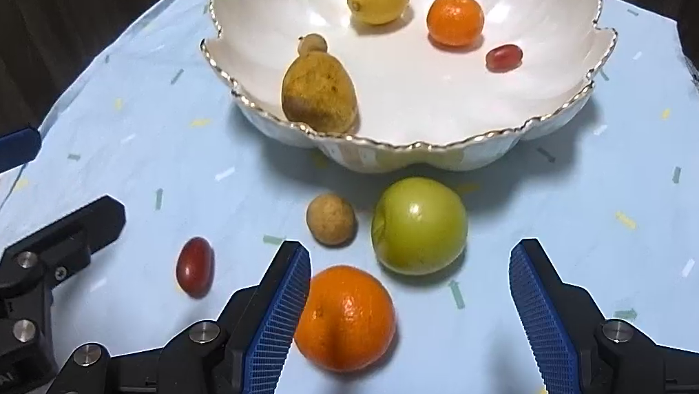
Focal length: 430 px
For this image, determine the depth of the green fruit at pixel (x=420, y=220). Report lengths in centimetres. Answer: The depth is 18.7 cm.
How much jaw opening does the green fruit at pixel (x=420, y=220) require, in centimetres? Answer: My estimate is 4.5 cm.
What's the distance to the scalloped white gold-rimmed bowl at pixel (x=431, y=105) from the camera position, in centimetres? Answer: I'd say 29.0 cm.
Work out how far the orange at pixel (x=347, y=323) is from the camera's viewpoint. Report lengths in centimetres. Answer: About 15.7 cm from the camera.
